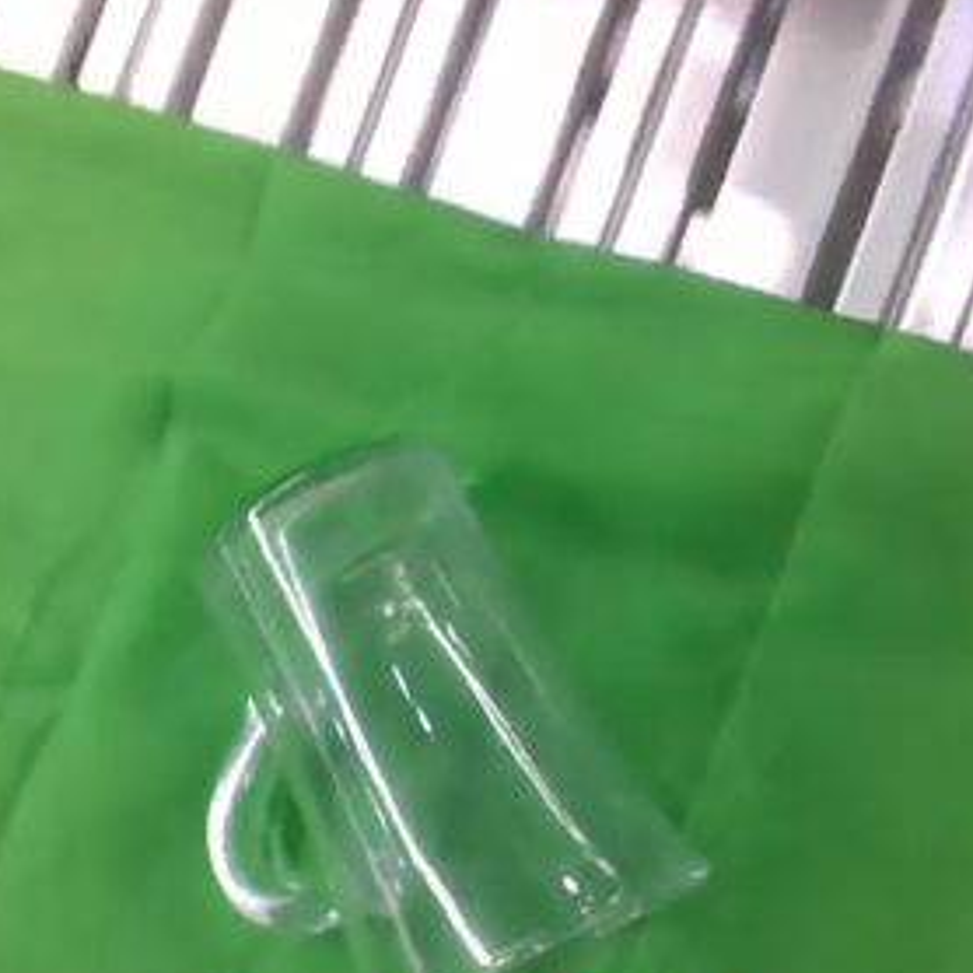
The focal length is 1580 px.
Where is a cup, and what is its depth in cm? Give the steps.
Position in the image: (439, 824)
Endpoints: (235, 521), (520, 962)
Apparent size = sqrt((520 - 235)**2 + (962 - 521)**2) = 525 px
Real size ~ 13.8 cm
Distance = focal length * real size / apparent size = 1580 * 13.8 / 525 = 41.5 cm
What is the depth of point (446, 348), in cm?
42.2
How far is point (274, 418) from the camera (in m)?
0.43
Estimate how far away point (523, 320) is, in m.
0.42
